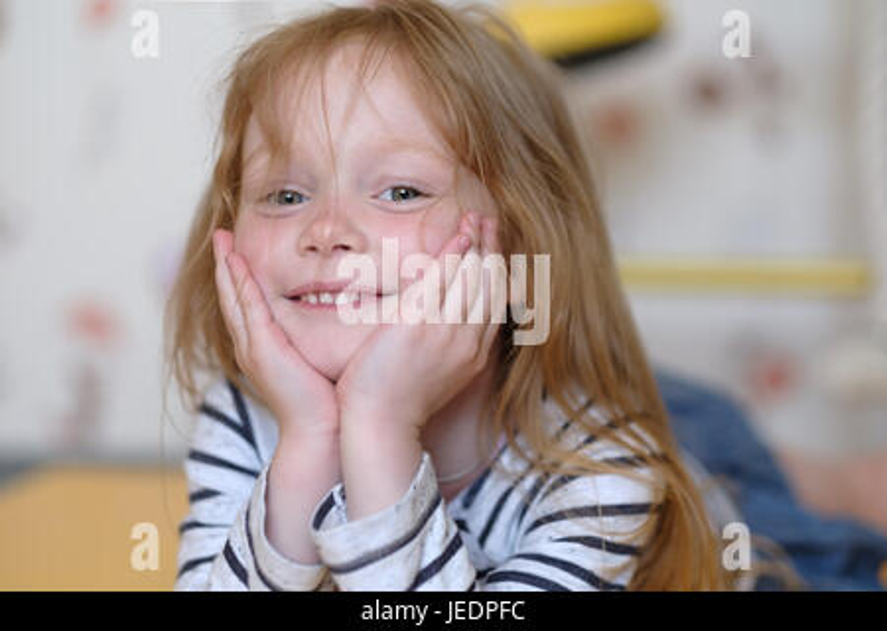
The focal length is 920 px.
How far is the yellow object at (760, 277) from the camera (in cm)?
111.5
